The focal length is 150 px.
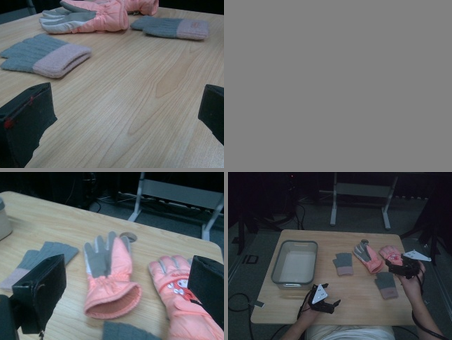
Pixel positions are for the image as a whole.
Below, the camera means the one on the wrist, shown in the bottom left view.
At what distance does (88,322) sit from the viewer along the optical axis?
25.7 cm

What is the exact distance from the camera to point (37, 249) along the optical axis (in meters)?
0.376

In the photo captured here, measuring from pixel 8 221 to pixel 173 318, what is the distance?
44.2 centimetres

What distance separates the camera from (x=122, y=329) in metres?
0.241

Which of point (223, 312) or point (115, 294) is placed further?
point (115, 294)

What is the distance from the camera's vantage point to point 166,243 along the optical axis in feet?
1.395

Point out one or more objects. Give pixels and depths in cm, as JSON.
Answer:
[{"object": "grey palm", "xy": [99, 263], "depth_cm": 30.8}]

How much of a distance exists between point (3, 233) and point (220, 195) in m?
1.590

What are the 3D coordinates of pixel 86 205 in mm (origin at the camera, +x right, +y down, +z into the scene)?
(-284, -566, 1692)

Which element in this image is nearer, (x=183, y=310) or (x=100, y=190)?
(x=183, y=310)

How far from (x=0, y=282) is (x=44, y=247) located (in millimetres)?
119

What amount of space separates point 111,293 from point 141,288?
9.5 centimetres

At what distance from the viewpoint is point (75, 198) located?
158.5cm

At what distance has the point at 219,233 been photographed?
157.6 centimetres

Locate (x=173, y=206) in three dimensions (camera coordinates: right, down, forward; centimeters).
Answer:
(79.7, -64.4, 194.9)

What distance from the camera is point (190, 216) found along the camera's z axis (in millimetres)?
1774

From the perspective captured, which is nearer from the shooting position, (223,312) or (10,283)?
(223,312)

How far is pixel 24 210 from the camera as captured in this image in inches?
20.02
